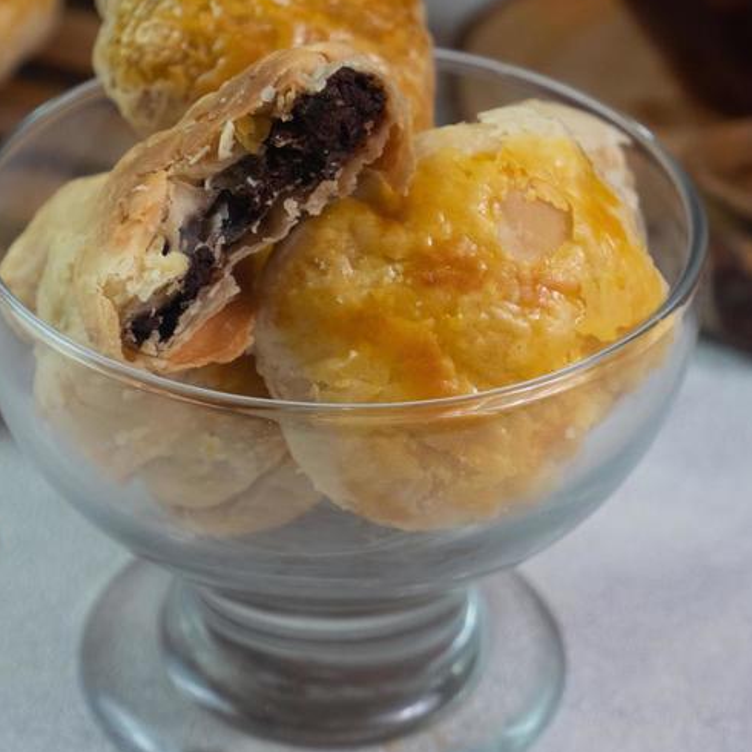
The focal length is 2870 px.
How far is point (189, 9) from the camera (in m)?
0.420
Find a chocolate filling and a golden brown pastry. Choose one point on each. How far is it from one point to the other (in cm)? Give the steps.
Chocolate filling: at (270, 184), depth ≈ 38.7 cm
Golden brown pastry: at (455, 319), depth ≈ 39.0 cm
Difference across the image ≈ 3.1 cm
Depth difference = 39.0 − 38.7 = 0.3 cm
Total distance = √(difference across the image² + depth difference²) = √(3.1² + 0.3²) = 3.1 cm
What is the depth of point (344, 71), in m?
0.385
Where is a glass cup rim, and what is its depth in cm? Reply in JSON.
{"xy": [349, 405], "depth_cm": 37.8}
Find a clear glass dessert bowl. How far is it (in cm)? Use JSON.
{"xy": [289, 570], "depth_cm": 40.3}
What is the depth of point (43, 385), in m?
0.403
